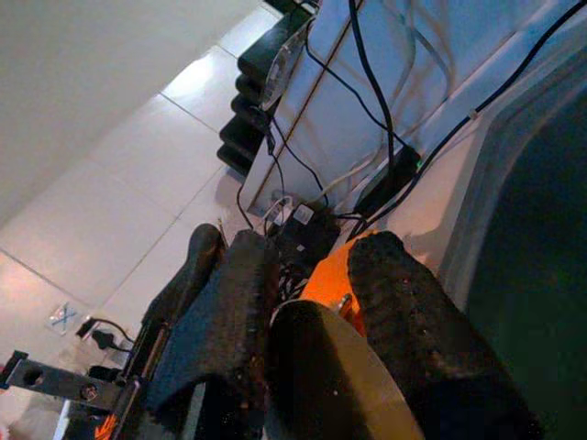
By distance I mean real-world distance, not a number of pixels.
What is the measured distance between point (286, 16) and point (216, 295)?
79.8cm

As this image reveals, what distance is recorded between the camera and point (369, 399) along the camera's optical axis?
0.07 meters

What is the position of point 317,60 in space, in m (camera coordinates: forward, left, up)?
(0.495, -0.031, 0.210)

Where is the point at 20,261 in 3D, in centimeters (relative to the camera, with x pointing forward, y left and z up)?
(79.7, 60.0, -10.2)

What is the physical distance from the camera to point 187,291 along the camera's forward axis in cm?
16.4

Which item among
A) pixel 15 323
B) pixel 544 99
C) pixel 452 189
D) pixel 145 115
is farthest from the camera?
pixel 145 115

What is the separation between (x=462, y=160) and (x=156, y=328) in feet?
1.20

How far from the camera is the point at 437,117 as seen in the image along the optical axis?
49.0 centimetres

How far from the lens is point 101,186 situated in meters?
0.90

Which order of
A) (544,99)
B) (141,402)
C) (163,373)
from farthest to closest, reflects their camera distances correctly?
(544,99)
(141,402)
(163,373)

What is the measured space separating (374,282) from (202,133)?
1.02 meters

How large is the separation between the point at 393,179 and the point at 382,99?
0.519 ft

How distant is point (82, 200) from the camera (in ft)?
2.89

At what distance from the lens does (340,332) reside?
77 millimetres

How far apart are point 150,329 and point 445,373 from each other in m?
0.13

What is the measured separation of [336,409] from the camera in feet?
0.23

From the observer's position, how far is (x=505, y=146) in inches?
13.44

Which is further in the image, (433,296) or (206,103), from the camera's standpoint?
(206,103)

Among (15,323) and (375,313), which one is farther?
(15,323)

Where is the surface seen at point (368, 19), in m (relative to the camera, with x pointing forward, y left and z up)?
(0.420, -0.084, 0.225)

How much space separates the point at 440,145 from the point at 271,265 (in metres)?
0.44

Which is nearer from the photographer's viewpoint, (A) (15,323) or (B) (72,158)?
(A) (15,323)

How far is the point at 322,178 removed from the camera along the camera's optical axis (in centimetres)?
72.1
